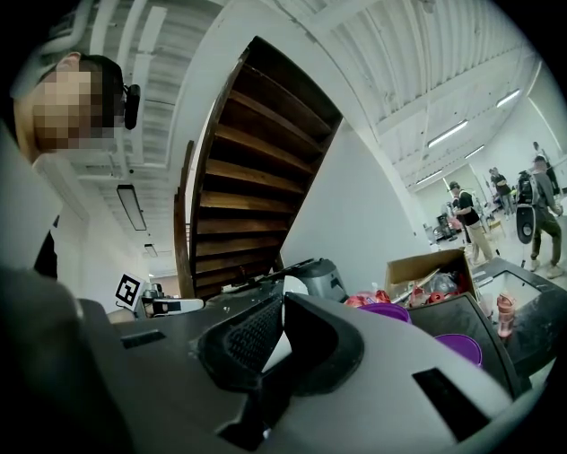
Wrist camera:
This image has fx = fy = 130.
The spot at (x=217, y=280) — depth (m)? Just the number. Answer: 1.64
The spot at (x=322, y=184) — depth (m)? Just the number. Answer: 1.55
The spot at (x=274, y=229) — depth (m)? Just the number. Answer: 1.76
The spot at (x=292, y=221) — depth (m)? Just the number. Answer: 1.86
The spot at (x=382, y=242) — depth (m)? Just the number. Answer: 1.15
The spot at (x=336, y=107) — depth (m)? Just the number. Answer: 1.02
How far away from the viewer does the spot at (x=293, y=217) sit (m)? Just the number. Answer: 1.84
